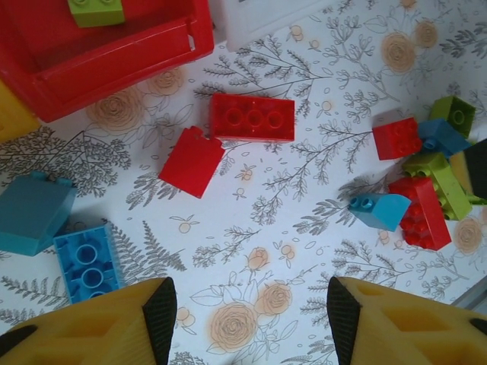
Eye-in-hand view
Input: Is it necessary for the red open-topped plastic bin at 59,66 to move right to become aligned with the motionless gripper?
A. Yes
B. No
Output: A.
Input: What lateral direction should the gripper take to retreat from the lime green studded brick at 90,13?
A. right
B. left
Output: A.
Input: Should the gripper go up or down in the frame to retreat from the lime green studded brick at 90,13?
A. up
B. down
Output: B.
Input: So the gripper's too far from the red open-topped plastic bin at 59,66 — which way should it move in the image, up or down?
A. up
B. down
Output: A.
